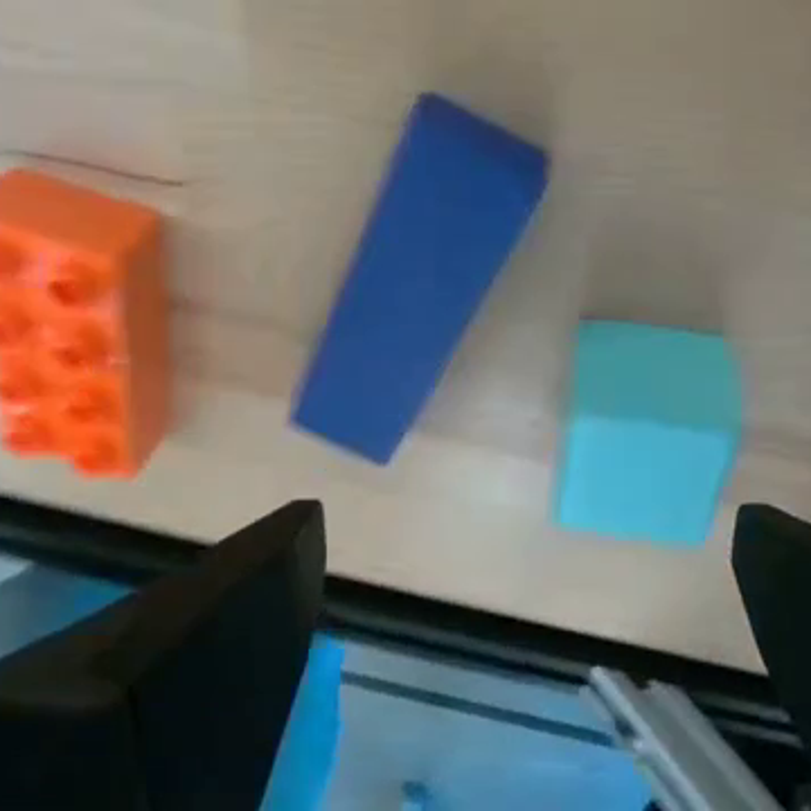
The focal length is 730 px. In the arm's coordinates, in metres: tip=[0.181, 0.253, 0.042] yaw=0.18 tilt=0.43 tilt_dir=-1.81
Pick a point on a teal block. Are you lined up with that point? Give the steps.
Teal block: pixel (654, 420)
Going straight down, the gripper lands at: (559, 387)
Gap right in the picture ≈ 0.016 m
Gap up in the picture ≈ 0.003 m
Picture right, in the arm's axes = (cos(yaw), sin(yaw)) = (cos(0.18), sin(0.18)) = (0.984, 0.179)
Picture up, in the arm's axes = (-sin(yaw), cos(yaw)) = (-0.179, 0.984)
Move = gap right × picture right + gap up × picture up = 0.016 × (0.984, 0.179) + 0.003 × (-0.179, 0.984) = (0.015, 0.006) m
Target = tip + move = (0.181, 0.253) + (0.015, 0.006) = (0.196, 0.259) m
Length of the move = √(0.015² + 0.006²) = 0.016 m
Lined up (within 0.02 m)? 0.016 < 0.02, so yes
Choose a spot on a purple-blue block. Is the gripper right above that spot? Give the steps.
Purple-blue block: pixel (462, 188)
Going straight down, the gripper lands at: (559, 387)
Gap right in the picture ≈ -0.019 m
Gap up in the picture ≈ 0.033 m
Picture right, in the arm's axes = (cos(yaw), sin(yaw)) = (cos(0.18), sin(0.18)) = (0.984, 0.179)
Picture up, in the arm's axes = (-sin(yaw), cos(yaw)) = (-0.179, 0.984)
Move = gap right × picture right + gap up × picture up = -0.019 × (0.984, 0.179) + 0.033 × (-0.179, 0.984) = (-0.025, 0.029) m
Target = tip + move = (0.181, 0.253) + (-0.025, 0.029) = (0.156, 0.282) m
Length of the move = √((-0.025)² + 0.029²) = 0.038 m
Lined up (within 0.02 m)? 0.038 ≥ 0.02, so no
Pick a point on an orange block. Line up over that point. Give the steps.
Orange block: pixel (57, 244)
Going straight down, the gripper lands at: (559, 387)
Gap right in the picture ≈ -0.091 m
Gap up in the picture ≈ 0.020 m
Picture right, in the arm's axes = (cos(yaw), sin(yaw)) = (cos(0.18), sin(0.18)) = (0.984, 0.179)
Picture up, in the arm's axes = (-sin(yaw), cos(yaw)) = (-0.179, 0.984)
Move = gap right × picture right + gap up × picture up = -0.091 × (0.984, 0.179) + 0.020 × (-0.179, 0.984) = (-0.093, 0.003) m
Target = tip + move = (0.181, 0.253) + (-0.093, 0.003) = (0.088, 0.256) m
Length of the move = √((-0.093)² + 0.003²) = 0.093 m
Already lined up (within 0.02 m)? 0.093 ≥ 0.02, so no
